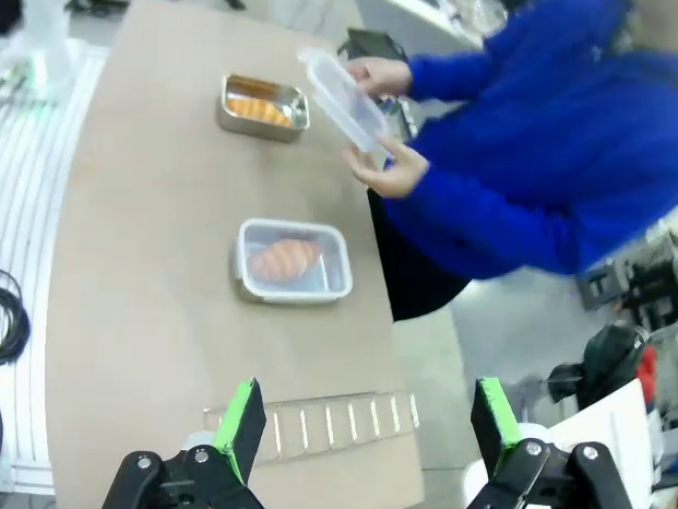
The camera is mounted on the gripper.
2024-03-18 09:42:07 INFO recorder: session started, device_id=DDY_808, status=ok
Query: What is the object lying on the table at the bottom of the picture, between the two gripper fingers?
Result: It is a wire rack with a row of thin metal bars.
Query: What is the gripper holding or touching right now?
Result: The gripper isn't holding anything; its fingers are open and empty.
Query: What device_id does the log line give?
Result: DDY_808
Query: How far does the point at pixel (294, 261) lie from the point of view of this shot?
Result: about 64.9cm
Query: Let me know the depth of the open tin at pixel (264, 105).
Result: about 77.1cm
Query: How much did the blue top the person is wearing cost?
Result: Can't tell from the photo.
